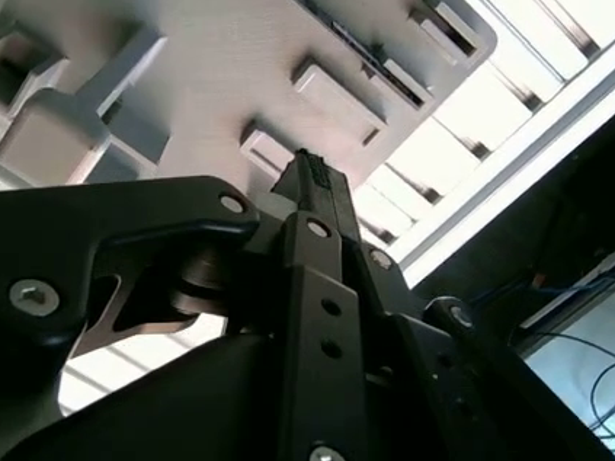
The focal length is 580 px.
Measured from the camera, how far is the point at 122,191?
0.102 metres

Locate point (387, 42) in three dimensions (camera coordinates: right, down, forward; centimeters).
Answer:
(4.3, -10.1, 31.1)

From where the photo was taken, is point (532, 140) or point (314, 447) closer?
point (314, 447)

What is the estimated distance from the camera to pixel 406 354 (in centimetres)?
9.6

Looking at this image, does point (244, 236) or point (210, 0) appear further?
point (210, 0)

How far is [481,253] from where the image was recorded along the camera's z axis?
1378 millimetres

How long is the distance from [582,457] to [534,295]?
128.1 centimetres

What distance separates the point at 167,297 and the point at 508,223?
1.314m

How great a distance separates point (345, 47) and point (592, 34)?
5.36 inches

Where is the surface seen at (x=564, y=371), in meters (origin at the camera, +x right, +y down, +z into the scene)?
(0.624, 0.342, 1.432)

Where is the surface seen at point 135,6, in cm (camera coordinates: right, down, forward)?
(-9.0, -11.8, 29.6)

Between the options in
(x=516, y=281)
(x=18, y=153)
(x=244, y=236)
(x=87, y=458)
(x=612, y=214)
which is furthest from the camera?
(x=516, y=281)

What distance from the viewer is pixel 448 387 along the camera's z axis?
90 mm

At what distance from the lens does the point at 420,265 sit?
39.5 centimetres

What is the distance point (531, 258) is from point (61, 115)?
1.351m

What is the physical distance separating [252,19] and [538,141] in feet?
0.608

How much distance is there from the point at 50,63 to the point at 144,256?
237mm

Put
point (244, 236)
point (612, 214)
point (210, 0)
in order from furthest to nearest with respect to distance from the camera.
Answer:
1. point (612, 214)
2. point (210, 0)
3. point (244, 236)

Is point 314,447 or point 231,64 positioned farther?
point 231,64

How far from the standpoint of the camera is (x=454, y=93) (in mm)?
333

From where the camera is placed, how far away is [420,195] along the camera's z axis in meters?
0.370

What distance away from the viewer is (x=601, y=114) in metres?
0.344

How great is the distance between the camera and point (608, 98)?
0.339 meters
